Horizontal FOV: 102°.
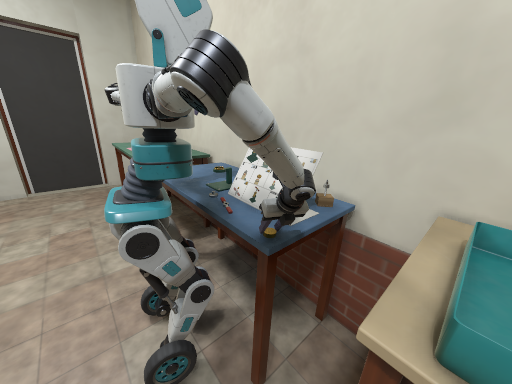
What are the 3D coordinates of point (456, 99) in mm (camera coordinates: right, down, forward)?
(675, -312, 695)

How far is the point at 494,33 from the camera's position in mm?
612

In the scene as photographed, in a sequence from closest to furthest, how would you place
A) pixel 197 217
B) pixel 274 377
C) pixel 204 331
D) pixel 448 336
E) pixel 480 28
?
pixel 448 336, pixel 480 28, pixel 274 377, pixel 204 331, pixel 197 217

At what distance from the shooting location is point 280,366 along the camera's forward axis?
0.989 metres

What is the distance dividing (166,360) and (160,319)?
410mm

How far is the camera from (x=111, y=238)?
1.934 m

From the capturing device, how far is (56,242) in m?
1.837

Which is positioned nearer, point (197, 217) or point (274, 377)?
point (274, 377)

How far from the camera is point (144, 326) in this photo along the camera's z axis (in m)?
1.145

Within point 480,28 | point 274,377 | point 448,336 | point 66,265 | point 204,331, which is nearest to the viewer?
point 448,336

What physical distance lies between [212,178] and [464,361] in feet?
4.071

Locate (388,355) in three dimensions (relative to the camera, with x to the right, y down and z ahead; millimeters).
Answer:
(196, 242, 305)

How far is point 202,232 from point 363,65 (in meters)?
1.852

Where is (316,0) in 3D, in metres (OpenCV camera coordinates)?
(0.287, -0.908, 0.979)

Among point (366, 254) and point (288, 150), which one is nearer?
point (288, 150)

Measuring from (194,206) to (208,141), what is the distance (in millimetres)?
1067

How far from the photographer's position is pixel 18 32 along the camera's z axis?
243.2 centimetres

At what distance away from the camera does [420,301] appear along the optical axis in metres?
0.390

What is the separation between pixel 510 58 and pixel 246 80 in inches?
33.30

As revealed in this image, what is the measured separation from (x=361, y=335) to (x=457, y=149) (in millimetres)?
755

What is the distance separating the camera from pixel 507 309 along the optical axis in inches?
14.82

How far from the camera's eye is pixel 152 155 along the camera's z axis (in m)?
0.653
